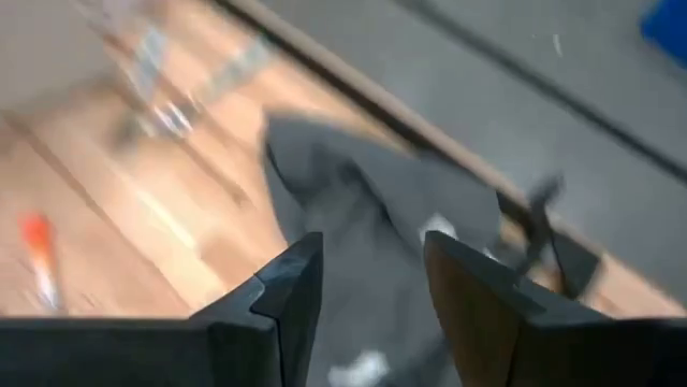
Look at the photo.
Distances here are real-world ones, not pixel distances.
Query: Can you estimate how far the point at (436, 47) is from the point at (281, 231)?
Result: about 55.9 in
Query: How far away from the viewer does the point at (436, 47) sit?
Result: about 60.4 in
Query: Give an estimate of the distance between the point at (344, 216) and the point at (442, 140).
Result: about 6.7 in
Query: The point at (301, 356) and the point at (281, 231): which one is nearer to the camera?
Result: the point at (301, 356)
